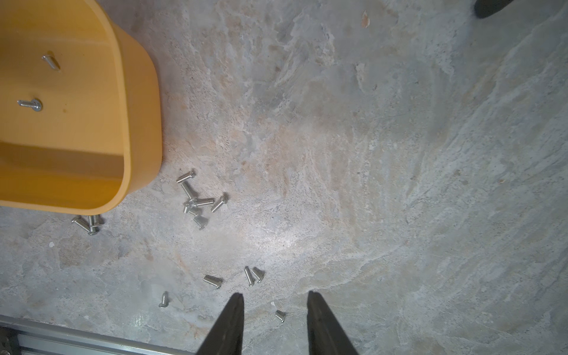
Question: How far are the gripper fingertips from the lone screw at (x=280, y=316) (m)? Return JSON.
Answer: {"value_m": 0.198}

